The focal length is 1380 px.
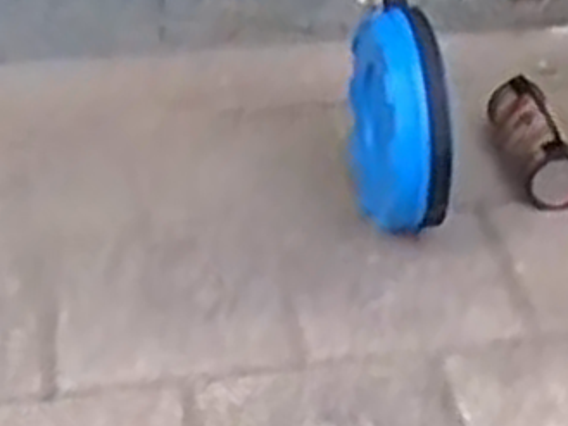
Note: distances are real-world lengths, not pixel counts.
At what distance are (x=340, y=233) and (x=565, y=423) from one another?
0.361 meters

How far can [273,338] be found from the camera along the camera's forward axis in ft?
4.765

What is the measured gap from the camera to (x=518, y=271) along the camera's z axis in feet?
5.015

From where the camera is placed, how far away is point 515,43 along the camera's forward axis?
1.899 m

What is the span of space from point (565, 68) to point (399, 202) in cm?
48.8

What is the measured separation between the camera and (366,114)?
1.612 meters

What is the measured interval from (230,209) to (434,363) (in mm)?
337

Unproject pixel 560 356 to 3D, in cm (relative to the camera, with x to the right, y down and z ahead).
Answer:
(28.7, 14.9, 143.2)

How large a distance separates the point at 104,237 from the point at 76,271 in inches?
2.26

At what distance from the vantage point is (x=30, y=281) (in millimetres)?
1582

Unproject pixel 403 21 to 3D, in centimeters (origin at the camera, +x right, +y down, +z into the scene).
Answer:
(13.2, -21.3, 152.1)

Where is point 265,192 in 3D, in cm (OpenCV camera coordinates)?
(-2.2, -2.5, 162.4)

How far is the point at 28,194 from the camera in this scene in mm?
1691

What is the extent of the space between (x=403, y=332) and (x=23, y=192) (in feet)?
1.727

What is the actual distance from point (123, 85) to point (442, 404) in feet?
2.343

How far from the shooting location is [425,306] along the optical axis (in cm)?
147.9

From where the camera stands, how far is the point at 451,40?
191.5 cm

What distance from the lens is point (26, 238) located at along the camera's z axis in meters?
1.632
